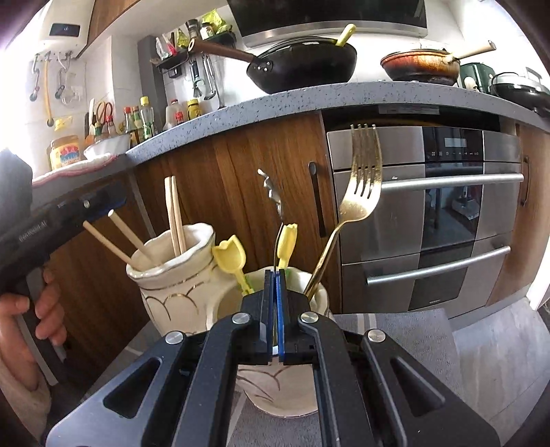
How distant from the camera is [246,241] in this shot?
0.471 meters

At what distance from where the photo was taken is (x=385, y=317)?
20.9cm

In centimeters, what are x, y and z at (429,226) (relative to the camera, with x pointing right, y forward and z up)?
(35.0, 37.7, -0.1)

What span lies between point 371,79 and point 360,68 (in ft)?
0.220

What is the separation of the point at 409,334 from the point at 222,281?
206 millimetres

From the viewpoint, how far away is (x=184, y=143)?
1.216 ft

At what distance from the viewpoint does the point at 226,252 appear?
0.495 feet

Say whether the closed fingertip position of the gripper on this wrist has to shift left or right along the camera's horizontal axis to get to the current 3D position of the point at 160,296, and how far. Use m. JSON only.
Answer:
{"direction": "left", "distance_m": 0.081}

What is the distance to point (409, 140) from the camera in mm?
318

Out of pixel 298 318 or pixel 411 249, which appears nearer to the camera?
pixel 298 318

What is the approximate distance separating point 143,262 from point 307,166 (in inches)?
12.54

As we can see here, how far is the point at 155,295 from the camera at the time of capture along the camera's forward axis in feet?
0.428

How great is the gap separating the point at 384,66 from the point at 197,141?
68.2 centimetres

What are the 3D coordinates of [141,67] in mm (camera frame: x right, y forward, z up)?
(-687, 709, 828)

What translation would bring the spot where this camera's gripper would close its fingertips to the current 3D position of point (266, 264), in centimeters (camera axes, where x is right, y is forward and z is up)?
(-1.5, 35.8, -5.4)

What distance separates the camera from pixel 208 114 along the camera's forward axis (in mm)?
339

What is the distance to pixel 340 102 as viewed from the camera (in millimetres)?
296

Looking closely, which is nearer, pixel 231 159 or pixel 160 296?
pixel 160 296

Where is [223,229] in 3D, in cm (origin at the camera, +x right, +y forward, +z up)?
(-11.1, 46.9, -0.9)

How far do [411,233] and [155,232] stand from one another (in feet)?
2.095

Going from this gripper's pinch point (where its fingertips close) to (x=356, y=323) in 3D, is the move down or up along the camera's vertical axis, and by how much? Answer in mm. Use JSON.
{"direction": "down", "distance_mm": 77}

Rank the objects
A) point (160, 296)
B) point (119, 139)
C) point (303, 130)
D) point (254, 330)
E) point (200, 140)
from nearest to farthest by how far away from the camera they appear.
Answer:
point (254, 330) < point (160, 296) < point (303, 130) < point (200, 140) < point (119, 139)

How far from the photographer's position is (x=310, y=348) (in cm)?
6.6

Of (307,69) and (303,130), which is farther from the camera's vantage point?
(307,69)

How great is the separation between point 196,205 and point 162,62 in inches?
32.71

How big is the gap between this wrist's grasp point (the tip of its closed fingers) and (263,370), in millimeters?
55

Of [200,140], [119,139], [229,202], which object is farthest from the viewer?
[119,139]
